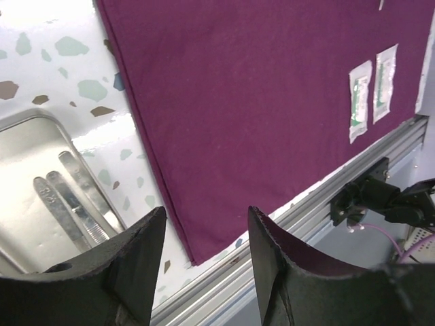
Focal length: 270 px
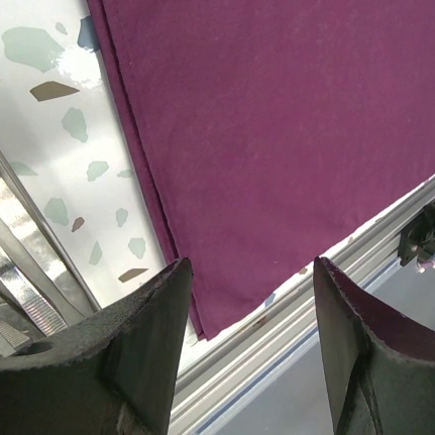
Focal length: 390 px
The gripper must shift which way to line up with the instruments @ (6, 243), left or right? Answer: left
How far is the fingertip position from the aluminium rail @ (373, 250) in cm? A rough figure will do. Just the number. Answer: 36
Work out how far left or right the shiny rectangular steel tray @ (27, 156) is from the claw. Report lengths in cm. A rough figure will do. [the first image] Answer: left 14
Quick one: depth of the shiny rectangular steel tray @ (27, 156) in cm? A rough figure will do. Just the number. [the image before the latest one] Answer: 20
